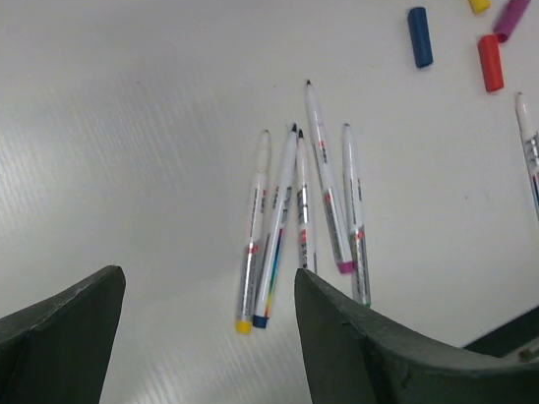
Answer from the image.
Which direction, left or right from the camera's perspective, does the blue cap near (417,18) travel if someone pushes it directly away from the yellow cap near (242,326)?
Right
If the box drawn around the yellow cap near (242,326) is expanded until it covers the blue cap near (417,18) too, which vertical edge of the box stays where it was, the left or right one?
Left
Measured horizontally, which side edge of the photo is a longer distance from the red cap near (487,44): left or right?
Left
If the camera image were accidentally flipped horizontally once, which side of the gripper would the red cap near (487,44) be on, right or left?
Left
